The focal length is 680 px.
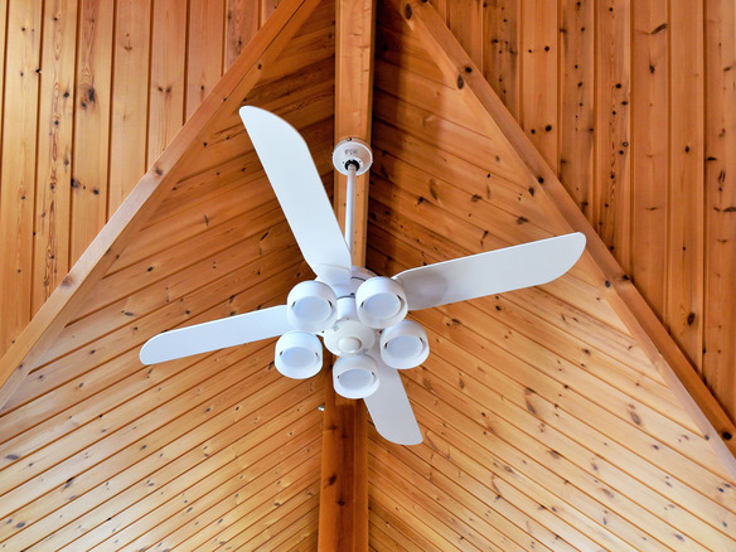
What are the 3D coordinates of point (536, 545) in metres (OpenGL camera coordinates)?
(0.79, -1.26, -3.22)

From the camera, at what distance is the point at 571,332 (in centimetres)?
242

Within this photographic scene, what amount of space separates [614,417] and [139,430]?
185 cm

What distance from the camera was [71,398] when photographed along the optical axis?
2.40m

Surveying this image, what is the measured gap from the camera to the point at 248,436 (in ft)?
10.9

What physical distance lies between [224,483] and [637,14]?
9.00 ft

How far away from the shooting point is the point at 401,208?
2777mm

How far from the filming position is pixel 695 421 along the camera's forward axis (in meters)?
2.05

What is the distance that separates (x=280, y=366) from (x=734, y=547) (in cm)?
174

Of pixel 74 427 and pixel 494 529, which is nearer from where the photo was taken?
pixel 74 427

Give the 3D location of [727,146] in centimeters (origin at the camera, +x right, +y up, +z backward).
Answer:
(105, 38, -203)

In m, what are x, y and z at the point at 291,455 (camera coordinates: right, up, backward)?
(-0.42, -0.99, -3.74)

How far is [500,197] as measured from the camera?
2.34m

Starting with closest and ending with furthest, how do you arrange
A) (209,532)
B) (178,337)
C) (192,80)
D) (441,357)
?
1. (178,337)
2. (192,80)
3. (441,357)
4. (209,532)

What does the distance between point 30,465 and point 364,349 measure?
1.53m

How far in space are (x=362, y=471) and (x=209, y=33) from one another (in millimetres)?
2327

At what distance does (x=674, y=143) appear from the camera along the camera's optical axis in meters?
2.06

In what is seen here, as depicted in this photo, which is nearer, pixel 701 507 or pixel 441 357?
pixel 701 507

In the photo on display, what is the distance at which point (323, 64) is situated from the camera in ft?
7.64

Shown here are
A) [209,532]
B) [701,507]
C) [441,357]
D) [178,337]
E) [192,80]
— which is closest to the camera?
[178,337]

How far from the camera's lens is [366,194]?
8.52 ft

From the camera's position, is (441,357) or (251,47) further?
(441,357)

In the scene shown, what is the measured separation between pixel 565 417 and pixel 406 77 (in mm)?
1418
